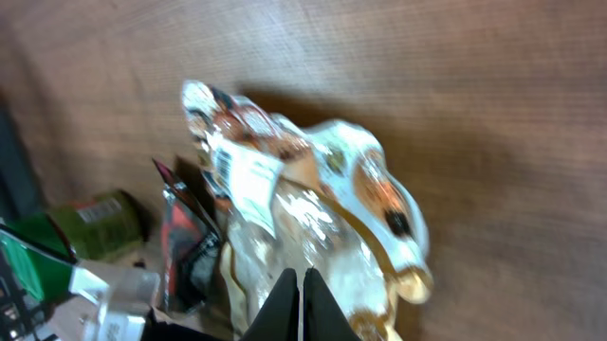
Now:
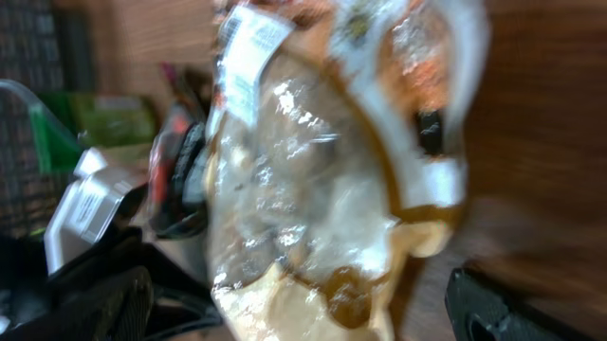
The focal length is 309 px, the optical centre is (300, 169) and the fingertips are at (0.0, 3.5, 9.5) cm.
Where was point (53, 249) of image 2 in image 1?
out of view
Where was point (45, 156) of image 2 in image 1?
[33, 278]
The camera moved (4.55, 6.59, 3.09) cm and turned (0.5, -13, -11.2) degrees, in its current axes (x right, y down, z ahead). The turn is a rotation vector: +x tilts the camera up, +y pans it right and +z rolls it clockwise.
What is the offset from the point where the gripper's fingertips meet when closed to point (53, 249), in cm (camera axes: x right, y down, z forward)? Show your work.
In image 1: out of view, so can't triangulate
Estimated depth ~ 18.2 cm
Right of the camera ~ -14.8 cm
Down from the camera ~ 4.8 cm
From the fingertips = (right, down, depth) - fingertips = (-14.8, 4.8, 18.2) - (0.0, 3.5, 9.5) = (-14.8, 1.3, 8.7) cm
Between the fingers? no
